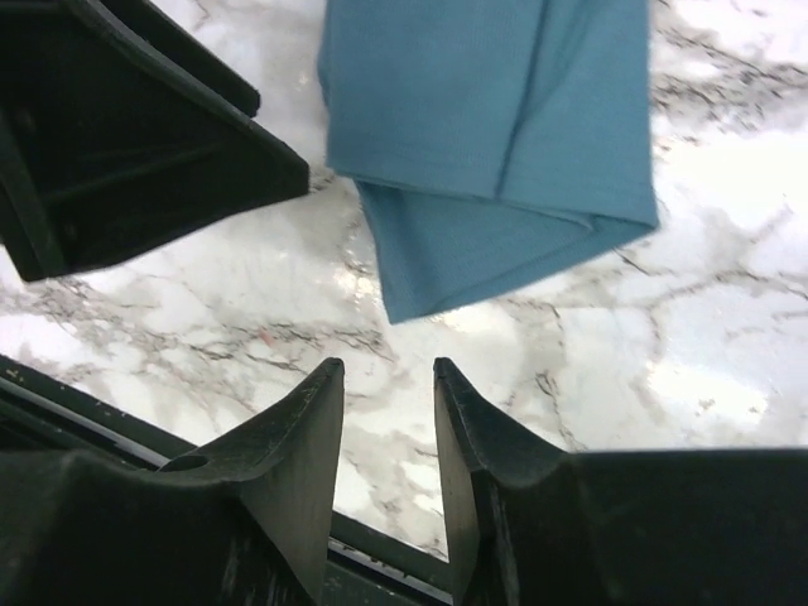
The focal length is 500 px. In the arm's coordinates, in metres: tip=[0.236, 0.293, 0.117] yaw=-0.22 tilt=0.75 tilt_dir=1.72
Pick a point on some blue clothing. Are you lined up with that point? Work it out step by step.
Blue clothing: at (489, 135)
Going straight down, the gripper lands at: (460, 310)
Gap right in the picture ≈ 0.016 m
Gap up in the picture ≈ 0.077 m
Picture right, in the arm's axes = (cos(yaw), sin(yaw)) = (cos(-0.22), sin(-0.22)) = (0.976, -0.218)
Picture up, in the arm's axes = (-sin(yaw), cos(yaw)) = (0.218, 0.976)
Move = gap right × picture right + gap up × picture up = 0.016 × (0.976, -0.218) + 0.077 × (0.218, 0.976) = (0.032, 0.072) m
Target = tip + move = (0.236, 0.293) + (0.032, 0.072) = (0.268, 0.365) m
Length of the move = √(0.032² + 0.072²) = 0.079 m
Lined up (within 0.02 m)? 0.079 ≥ 0.02, so no
